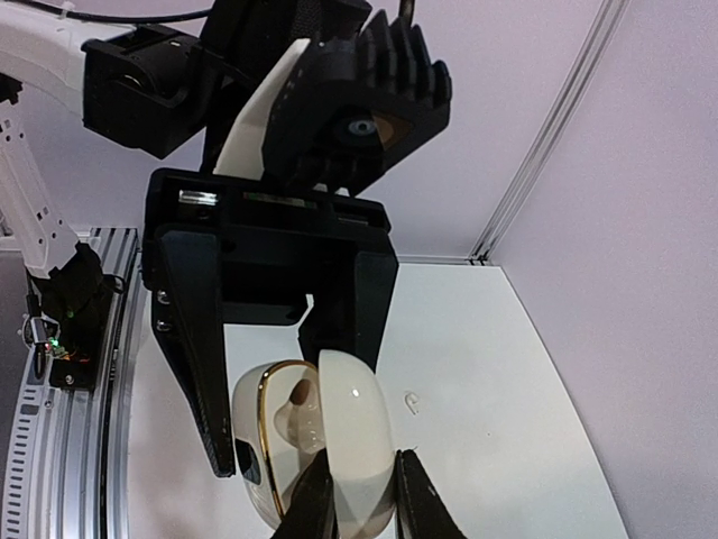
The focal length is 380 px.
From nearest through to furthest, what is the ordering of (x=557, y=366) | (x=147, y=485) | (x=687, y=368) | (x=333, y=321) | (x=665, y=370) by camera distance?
(x=333, y=321)
(x=147, y=485)
(x=687, y=368)
(x=665, y=370)
(x=557, y=366)

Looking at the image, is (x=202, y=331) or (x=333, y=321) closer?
(x=202, y=331)

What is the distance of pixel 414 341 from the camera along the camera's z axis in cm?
60.8

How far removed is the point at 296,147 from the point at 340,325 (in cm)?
7.5

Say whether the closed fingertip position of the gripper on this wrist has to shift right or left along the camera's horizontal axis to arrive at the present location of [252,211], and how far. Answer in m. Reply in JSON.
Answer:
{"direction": "left", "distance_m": 0.040}

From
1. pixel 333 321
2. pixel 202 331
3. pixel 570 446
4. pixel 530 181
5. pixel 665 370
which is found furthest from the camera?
pixel 530 181

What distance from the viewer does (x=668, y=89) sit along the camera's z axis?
406 mm

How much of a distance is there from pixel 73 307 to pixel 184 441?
0.21 m

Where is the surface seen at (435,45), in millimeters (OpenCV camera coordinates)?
(113, -336, 504)

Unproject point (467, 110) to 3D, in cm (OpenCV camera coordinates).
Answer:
(18.2, -26.9, 60.0)

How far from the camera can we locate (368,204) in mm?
167

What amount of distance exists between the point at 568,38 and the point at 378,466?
0.72m

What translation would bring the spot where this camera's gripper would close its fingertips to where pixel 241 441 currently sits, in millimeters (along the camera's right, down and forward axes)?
(-34, -4, 3)

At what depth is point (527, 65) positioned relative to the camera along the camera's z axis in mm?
553

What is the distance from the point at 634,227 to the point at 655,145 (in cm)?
13.5

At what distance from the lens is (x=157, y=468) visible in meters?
0.36

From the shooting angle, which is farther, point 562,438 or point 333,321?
point 562,438

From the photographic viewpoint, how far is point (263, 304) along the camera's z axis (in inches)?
6.53

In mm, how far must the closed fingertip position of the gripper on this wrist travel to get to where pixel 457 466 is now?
453

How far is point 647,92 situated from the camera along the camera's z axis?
1.453ft

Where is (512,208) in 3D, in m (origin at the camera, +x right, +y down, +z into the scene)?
(0.323, -0.128, 0.769)

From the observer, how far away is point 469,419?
52.6 centimetres

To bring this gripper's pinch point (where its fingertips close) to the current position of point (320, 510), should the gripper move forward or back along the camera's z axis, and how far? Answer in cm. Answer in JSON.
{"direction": "back", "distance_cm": 2.8}

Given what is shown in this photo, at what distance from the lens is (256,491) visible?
0.298 ft

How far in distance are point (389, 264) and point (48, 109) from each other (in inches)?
24.13

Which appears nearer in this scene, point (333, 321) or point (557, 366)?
point (333, 321)

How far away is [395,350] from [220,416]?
0.50 metres
